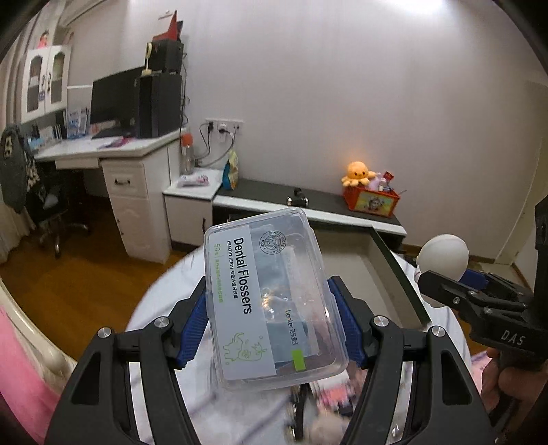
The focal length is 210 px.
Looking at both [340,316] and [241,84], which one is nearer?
[340,316]

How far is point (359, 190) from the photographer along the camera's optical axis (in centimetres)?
116.0

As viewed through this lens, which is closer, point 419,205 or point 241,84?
point 241,84

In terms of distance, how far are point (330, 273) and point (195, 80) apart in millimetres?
1341

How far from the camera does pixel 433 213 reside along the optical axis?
4.616 feet

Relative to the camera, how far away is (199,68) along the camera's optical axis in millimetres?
997

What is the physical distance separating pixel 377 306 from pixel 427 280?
204 mm

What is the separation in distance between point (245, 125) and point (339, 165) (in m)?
0.660

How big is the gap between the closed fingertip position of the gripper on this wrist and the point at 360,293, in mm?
250

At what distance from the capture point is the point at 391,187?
52.89 inches

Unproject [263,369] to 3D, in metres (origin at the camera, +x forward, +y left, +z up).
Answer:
(0.075, 0.002, -0.062)

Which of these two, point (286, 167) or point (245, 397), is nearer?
point (245, 397)

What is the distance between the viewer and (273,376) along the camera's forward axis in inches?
2.91

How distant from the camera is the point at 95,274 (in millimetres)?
984

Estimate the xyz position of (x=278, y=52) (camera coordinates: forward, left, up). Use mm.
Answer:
(929, -53, 1016)

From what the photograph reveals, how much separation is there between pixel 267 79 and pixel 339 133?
55.8 centimetres

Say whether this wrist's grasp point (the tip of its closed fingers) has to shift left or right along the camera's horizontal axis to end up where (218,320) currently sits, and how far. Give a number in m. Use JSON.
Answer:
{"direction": "left", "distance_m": 0.023}

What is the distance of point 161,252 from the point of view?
45.58 inches

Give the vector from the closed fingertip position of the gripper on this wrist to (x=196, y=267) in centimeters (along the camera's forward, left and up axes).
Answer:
(19.1, 11.6, -3.3)

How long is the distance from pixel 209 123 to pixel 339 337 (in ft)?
4.523

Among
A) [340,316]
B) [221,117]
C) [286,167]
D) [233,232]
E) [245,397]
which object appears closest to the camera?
[340,316]

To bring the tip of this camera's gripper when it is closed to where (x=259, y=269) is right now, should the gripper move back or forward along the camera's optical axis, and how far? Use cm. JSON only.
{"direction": "back", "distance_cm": 3.4}

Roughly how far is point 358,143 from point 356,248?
1066 millimetres

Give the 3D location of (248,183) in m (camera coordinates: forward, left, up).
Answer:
(1.347, 0.134, 0.272)

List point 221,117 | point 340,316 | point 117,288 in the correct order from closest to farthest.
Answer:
1. point 340,316
2. point 117,288
3. point 221,117

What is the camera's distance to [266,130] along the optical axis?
3.999 ft

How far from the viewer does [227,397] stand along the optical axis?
0.548 feet
